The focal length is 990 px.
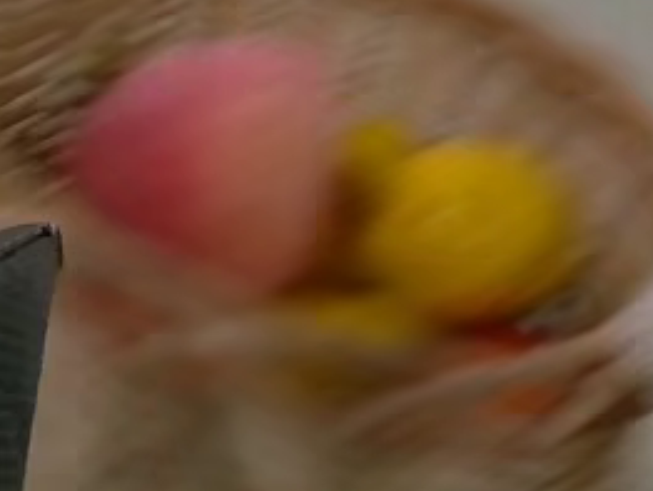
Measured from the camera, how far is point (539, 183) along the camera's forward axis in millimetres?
251

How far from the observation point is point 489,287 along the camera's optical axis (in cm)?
23.9

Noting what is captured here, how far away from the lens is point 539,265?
0.245 m

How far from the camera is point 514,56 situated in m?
0.296

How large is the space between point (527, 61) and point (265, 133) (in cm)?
10.8

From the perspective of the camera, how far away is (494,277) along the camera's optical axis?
9.40 inches

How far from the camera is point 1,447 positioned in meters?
0.082

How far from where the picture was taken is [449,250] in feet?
0.782

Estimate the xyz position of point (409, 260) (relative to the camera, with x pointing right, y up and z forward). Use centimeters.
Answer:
(2.0, -0.3, 24.0)

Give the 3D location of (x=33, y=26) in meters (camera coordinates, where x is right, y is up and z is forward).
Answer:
(-0.078, 0.058, 0.258)

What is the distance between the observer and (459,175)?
244 millimetres

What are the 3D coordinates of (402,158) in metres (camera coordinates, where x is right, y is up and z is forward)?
(0.019, 0.022, 0.252)

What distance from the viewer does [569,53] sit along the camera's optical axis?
0.290 meters
